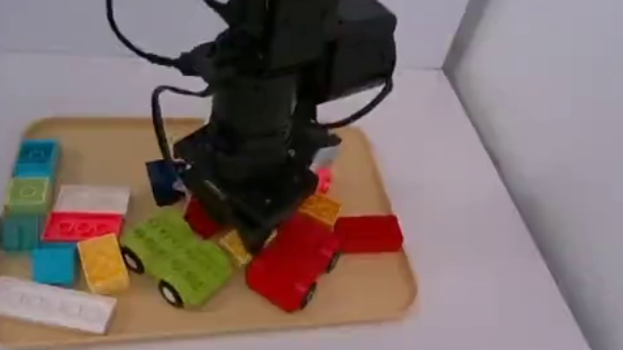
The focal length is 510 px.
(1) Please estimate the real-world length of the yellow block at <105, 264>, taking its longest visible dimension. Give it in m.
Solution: About 0.053 m
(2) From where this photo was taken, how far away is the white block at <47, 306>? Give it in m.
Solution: About 0.413 m
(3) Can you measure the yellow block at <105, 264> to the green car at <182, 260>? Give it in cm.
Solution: About 6.4 cm
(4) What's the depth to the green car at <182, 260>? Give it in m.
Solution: About 0.451 m
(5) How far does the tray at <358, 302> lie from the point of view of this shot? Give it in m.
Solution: About 0.485 m
